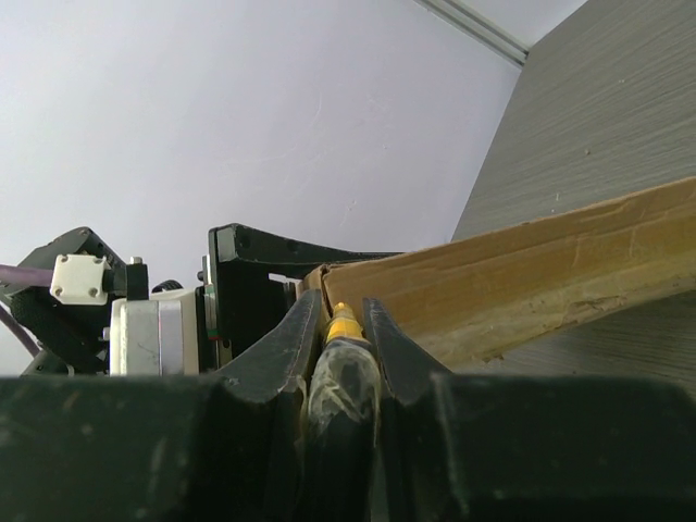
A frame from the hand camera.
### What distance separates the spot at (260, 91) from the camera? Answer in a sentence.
The range from the camera to the spot at (260, 91) is 73.8 centimetres.

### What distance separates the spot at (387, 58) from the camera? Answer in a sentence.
The range from the camera to the spot at (387, 58) is 80.3 centimetres.

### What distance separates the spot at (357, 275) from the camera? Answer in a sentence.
The range from the camera to the spot at (357, 275) is 20.3 centimetres.

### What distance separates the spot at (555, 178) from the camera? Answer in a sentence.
The range from the camera to the spot at (555, 178) is 49.5 centimetres.

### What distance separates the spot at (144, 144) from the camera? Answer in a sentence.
The range from the camera to the spot at (144, 144) is 68.4 centimetres.

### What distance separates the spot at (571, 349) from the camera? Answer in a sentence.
The range from the camera to the spot at (571, 349) is 36.0 centimetres.

